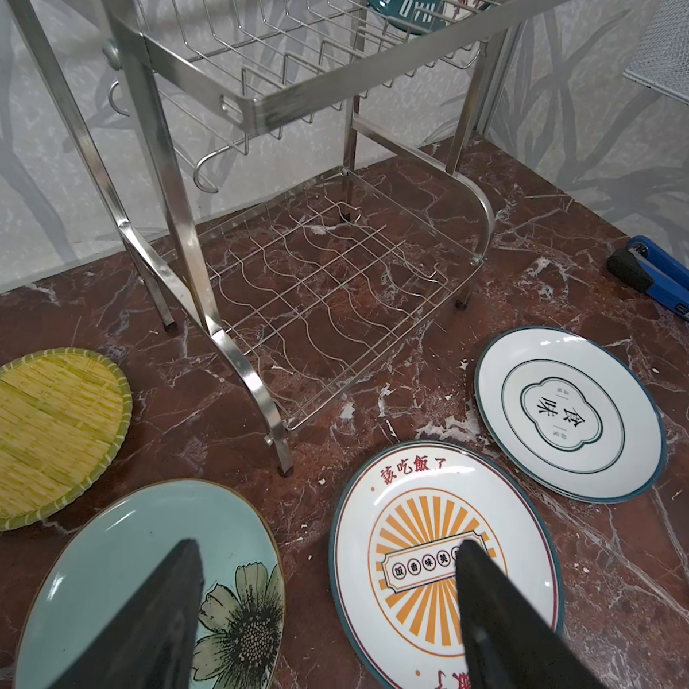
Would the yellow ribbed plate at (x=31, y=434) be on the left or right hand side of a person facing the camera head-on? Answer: Right
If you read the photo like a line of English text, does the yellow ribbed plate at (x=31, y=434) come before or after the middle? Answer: Before
